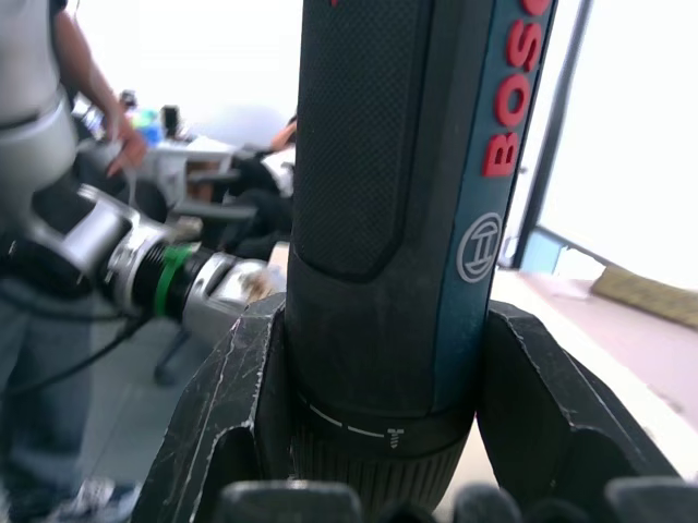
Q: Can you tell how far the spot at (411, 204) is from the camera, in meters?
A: 0.060 m.
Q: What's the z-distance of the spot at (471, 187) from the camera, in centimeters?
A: 6.0 cm.
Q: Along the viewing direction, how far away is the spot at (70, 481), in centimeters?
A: 87.9 cm.
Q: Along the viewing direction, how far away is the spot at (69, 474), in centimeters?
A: 87.4 cm.
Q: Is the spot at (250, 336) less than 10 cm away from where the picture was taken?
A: Yes.
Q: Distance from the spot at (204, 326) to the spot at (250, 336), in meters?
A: 0.226 m.
